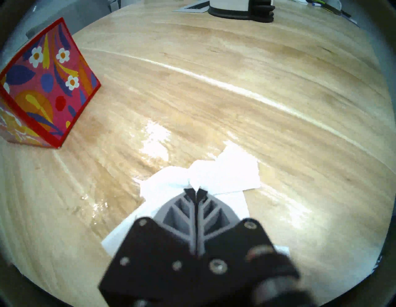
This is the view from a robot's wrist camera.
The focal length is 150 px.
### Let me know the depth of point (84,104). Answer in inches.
7.6in.

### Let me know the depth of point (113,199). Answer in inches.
5.0in.

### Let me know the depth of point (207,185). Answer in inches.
4.8in.

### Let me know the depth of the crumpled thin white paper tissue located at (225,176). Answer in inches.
5.0in.

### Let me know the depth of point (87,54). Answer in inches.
12.0in.

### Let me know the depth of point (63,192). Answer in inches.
5.3in.

